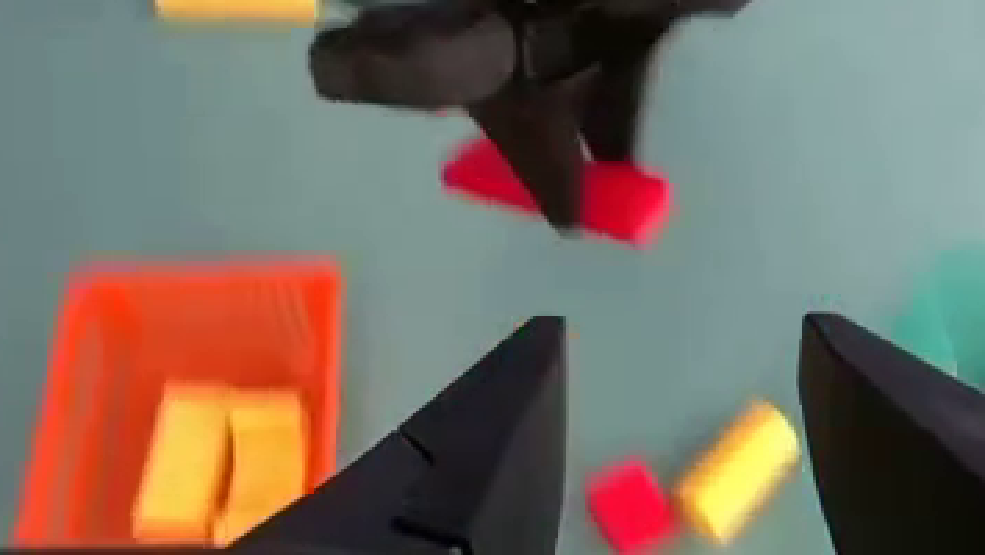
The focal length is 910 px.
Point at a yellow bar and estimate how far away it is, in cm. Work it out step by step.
Position in the image: (190, 437)
Edges: (149, 455), (222, 473)
Size in pixels = sqrt((222 - 149)**2 + (473 - 455)**2) = 75 px
Real size ~ 3.1 cm
Depth = focal length * real size / size in pixels = 910 * 3.1 / 75 = 37.6 cm
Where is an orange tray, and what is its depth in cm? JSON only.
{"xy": [226, 323], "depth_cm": 41.8}
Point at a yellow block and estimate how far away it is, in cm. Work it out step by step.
Position in the image: (725, 489)
Edges: (692, 526), (786, 420)
Size in pixels = sqrt((786 - 692)**2 + (526 - 420)**2) = 142 px
Real size ~ 6.6 cm
Depth = focal length * real size / size in pixels = 910 * 6.6 / 142 = 42.3 cm
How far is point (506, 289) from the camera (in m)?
0.472
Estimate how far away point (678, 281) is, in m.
0.488
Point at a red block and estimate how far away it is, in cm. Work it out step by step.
Position in the image: (628, 503)
Edges: (605, 469), (654, 550)
Size in pixels = sqrt((654 - 605)**2 + (550 - 469)**2) = 95 px
Real size ~ 4.1 cm
Depth = focal length * real size / size in pixels = 910 * 4.1 / 95 = 39.3 cm
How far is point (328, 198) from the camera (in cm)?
48.6
